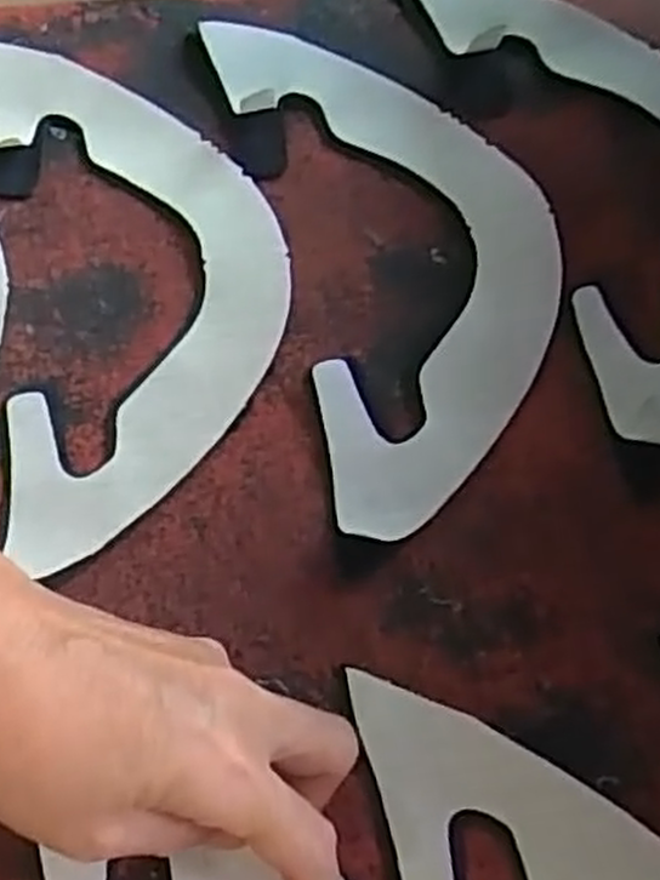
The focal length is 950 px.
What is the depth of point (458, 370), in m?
0.387
